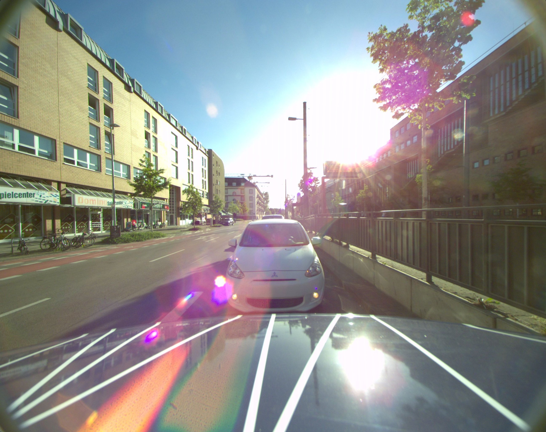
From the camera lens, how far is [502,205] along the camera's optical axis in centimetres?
2276

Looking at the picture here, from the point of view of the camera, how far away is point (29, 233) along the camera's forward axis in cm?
1431

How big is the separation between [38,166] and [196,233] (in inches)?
506

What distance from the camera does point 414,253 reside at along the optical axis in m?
2.72

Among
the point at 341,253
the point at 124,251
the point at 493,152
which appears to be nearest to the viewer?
the point at 341,253

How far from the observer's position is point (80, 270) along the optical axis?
6.76 m

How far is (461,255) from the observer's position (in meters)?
2.03

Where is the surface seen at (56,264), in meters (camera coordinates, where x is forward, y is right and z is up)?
(8.03, -9.09, -1.92)

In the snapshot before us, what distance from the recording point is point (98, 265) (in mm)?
7522

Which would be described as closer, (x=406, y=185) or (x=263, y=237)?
(x=263, y=237)

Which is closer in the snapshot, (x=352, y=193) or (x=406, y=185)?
(x=406, y=185)

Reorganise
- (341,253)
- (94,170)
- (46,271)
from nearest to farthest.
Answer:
(341,253)
(46,271)
(94,170)

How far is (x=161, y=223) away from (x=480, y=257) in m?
34.3

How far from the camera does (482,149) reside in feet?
81.6

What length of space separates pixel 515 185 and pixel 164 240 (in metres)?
33.5

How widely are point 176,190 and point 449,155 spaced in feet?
157

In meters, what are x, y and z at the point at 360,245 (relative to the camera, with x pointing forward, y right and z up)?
(4.44, 2.02, -0.62)

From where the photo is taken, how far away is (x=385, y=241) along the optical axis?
135 inches

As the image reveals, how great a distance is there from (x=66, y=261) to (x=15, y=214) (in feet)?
34.6

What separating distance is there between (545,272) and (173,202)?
40.3 m

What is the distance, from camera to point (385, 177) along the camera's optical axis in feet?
161

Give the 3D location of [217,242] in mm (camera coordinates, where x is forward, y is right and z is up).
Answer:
(13519, -4021, -1678)

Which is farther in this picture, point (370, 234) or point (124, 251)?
point (124, 251)
